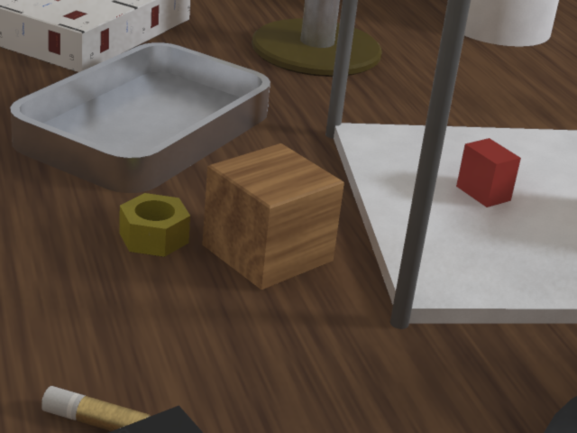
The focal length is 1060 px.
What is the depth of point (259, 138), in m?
0.666
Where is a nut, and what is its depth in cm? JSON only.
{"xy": [154, 225], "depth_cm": 53.4}
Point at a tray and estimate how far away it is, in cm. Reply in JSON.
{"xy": [139, 115], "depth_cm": 67.0}
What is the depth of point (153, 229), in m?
0.533
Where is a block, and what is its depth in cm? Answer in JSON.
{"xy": [488, 172], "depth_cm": 59.2}
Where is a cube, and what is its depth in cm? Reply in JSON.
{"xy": [271, 214], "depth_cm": 50.1}
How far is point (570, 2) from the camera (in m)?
0.960
